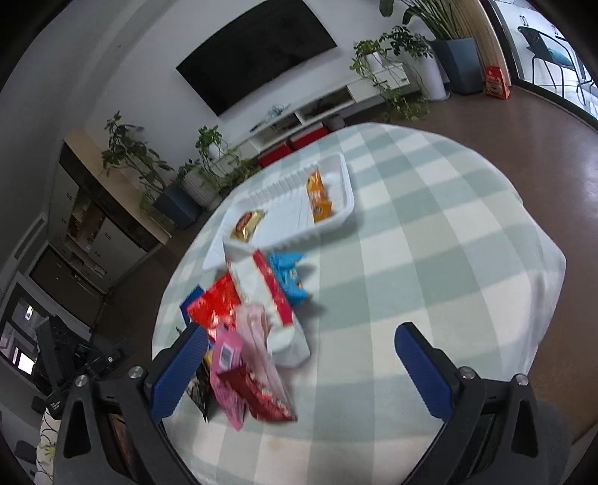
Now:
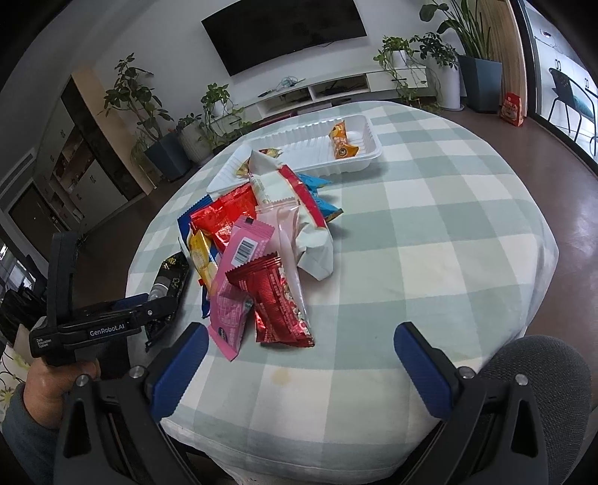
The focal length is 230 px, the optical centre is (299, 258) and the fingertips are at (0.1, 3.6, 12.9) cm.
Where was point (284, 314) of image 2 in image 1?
[264, 405]
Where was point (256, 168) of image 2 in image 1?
[232, 256]
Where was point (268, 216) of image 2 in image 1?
[241, 318]
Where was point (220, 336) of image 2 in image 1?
[226, 412]
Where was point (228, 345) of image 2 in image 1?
[233, 419]
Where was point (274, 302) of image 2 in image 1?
[254, 397]
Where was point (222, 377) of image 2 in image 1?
[233, 443]
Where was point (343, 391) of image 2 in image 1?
[320, 457]
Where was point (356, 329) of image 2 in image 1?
[329, 408]
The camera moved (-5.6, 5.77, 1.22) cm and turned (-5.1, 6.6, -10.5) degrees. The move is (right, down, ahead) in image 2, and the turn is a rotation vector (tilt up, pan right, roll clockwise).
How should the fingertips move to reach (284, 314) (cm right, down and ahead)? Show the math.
In image 1: (264, 405)
Lens distortion: too large to triangulate
Depth ≈ 14.4 cm
Right of the camera = (x - centre x) * depth / focal length = (284 - 299) * 14.4 / 230 = -0.9 cm
Down from the camera = (y - centre y) * depth / focal length = (314 - 258) * 14.4 / 230 = 3.5 cm
From the fingertips = (right, down, depth) - fingertips = (-0.9, 3.5, 14.4) - (0.1, 3.6, 12.9) = (-1.0, -0.1, 1.5) cm
Between the fingers? maybe
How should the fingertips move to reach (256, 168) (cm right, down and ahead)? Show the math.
In image 1: (232, 256)
Lens distortion: too large to triangulate
Depth ≈ 23.0 cm
Right of the camera ≈ -4.6 cm
Down from the camera ≈ -9.6 cm
From the fingertips = (right, down, depth) - fingertips = (-4.6, -9.6, 23.0) - (0.1, 3.6, 12.9) = (-4.7, -13.2, 10.1) cm
Between the fingers? no
